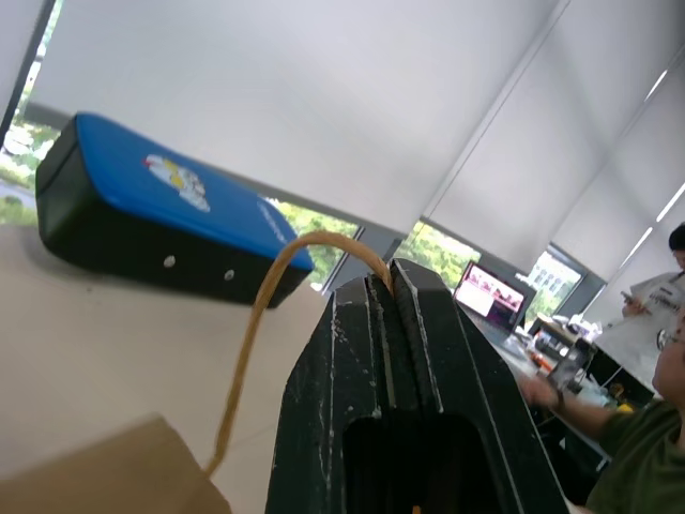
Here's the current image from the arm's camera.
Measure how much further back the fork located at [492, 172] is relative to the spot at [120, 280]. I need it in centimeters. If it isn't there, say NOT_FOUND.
NOT_FOUND
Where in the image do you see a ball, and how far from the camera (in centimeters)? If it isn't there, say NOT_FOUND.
NOT_FOUND
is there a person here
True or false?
True.
